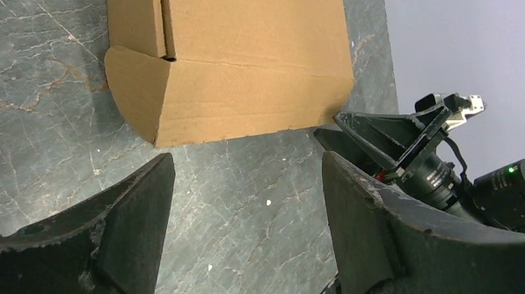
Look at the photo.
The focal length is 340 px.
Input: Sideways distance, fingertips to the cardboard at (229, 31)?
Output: Left: 0.4in
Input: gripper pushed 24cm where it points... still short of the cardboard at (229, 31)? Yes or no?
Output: No
